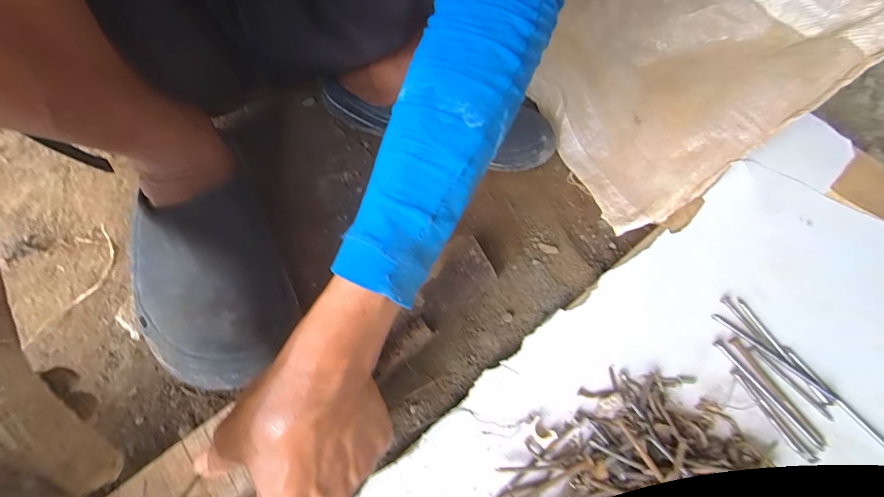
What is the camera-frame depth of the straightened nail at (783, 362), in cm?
33.8
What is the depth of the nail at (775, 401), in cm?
32.7
